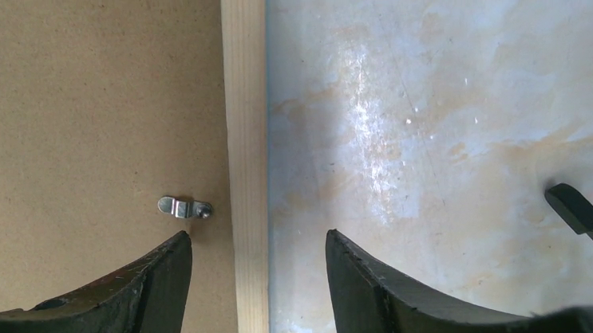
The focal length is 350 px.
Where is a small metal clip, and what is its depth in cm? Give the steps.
Position in the image: (183, 209)
Edges: (158, 204), (211, 213)
Apparent size = sqrt((211 - 158)**2 + (213 - 204)**2) = 54 px
Actual size ~ 2.5 cm
Distance from the camera = focal length * actual size / apparent size = 350 * 2.5 / 54 = 16.2 cm
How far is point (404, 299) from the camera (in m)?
0.076
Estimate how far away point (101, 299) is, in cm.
7.5
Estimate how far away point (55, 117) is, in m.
0.147
